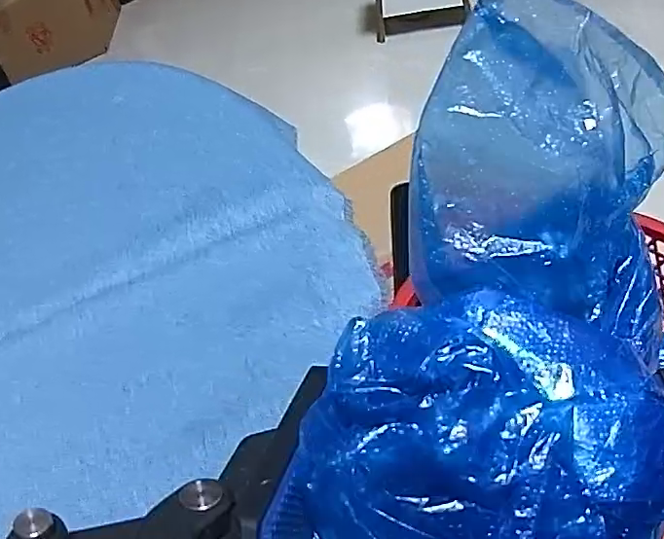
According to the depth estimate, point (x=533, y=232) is 0.101 m from the camera.
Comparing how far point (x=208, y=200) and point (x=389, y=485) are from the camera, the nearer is point (x=389, y=485).
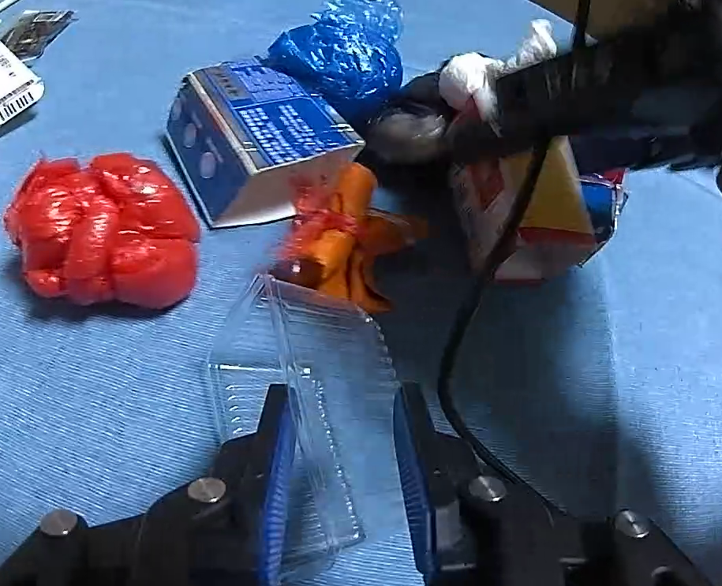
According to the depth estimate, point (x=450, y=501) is 0.081 m from the camera.
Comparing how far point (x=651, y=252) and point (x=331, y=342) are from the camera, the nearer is point (x=331, y=342).
